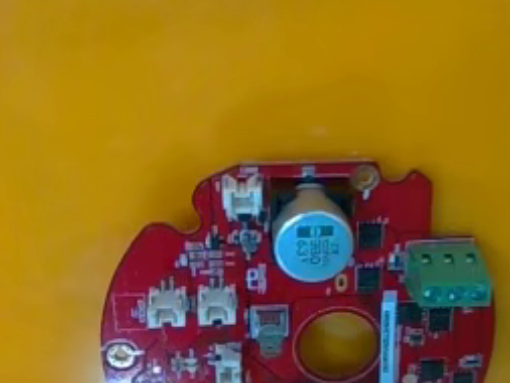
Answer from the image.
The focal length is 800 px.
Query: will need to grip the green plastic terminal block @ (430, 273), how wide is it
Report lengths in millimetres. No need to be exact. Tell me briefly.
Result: To fit around the green plastic terminal block @ (430, 273), the fingers should spread 17 millimeters.
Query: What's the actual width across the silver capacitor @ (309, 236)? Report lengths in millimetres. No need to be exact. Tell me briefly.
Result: The estimated width of the silver capacitor @ (309, 236) is 16 millimeters.
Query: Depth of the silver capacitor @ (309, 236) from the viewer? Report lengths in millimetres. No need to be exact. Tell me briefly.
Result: The silver capacitor @ (309, 236) sits 156 millimeters from the camera.
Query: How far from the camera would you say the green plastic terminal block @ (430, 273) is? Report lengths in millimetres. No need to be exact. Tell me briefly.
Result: In camera coordinates, the green plastic terminal block @ (430, 273) has a depth of 168 millimeters.
